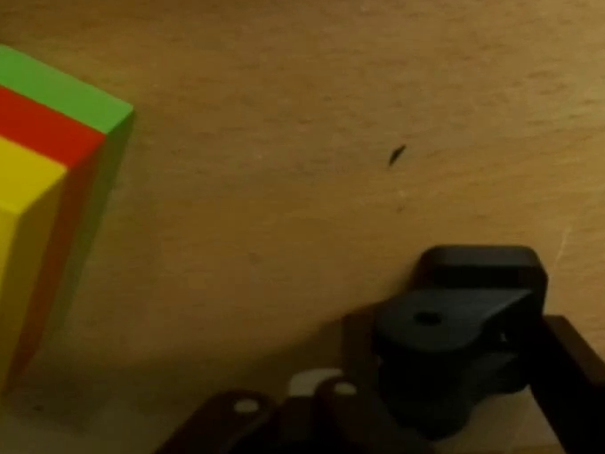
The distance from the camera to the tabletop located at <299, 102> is fifteen centimetres.
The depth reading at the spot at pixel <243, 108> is fifteen centimetres.
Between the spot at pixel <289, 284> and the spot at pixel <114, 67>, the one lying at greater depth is the spot at pixel <289, 284>.
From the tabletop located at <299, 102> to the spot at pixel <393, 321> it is five centimetres.
